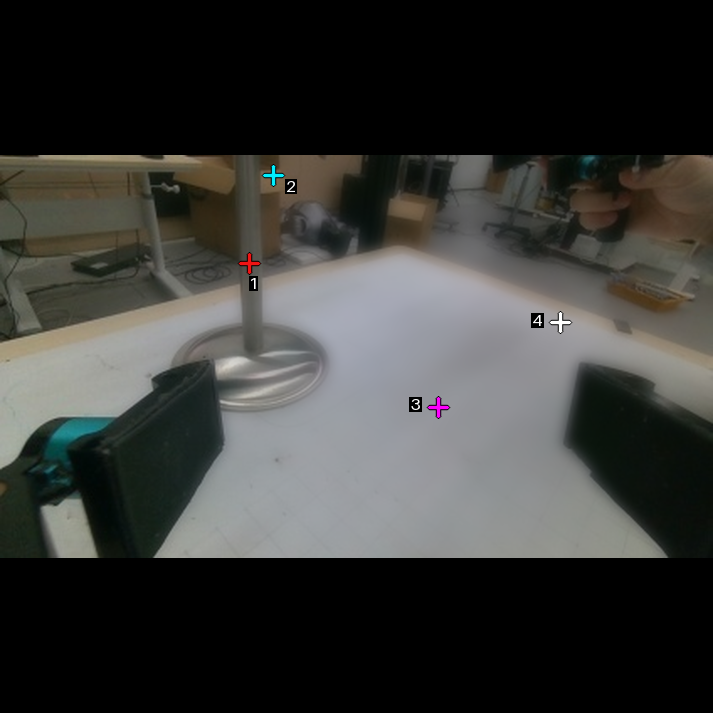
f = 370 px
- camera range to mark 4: 53.6 cm.
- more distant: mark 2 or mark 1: Mark 2.
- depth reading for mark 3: 34.0 cm.
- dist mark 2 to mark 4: 194.3 cm.
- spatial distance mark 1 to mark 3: 21.1 cm.
